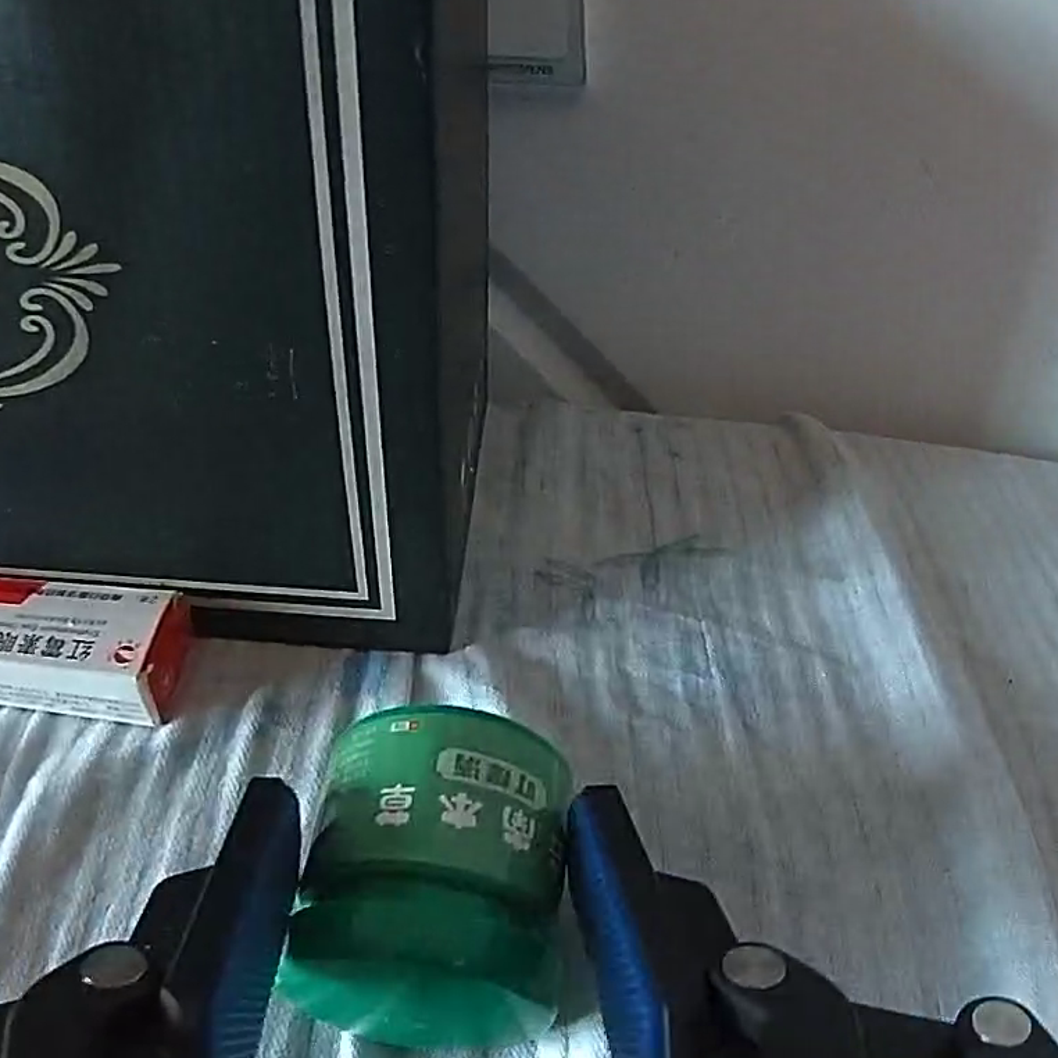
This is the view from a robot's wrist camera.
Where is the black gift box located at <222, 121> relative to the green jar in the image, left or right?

left

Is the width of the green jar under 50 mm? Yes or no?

yes

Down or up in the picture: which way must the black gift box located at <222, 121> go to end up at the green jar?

down

